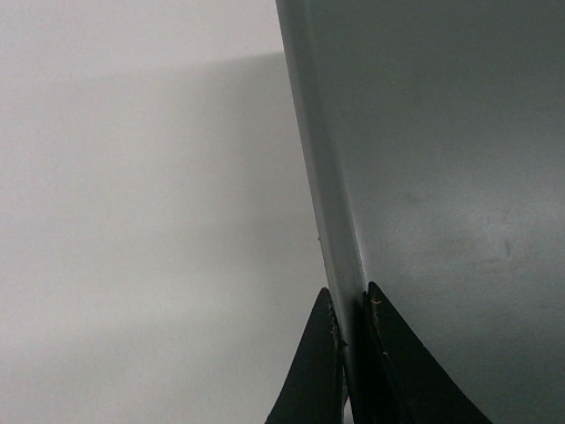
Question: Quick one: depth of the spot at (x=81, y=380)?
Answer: 17.0 cm

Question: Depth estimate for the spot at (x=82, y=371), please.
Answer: 17.1 cm

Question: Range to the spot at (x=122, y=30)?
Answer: 22.7 cm

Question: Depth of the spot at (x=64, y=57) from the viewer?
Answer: 22.2 cm

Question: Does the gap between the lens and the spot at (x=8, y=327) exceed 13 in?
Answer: no

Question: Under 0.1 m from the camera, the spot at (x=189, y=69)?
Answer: no

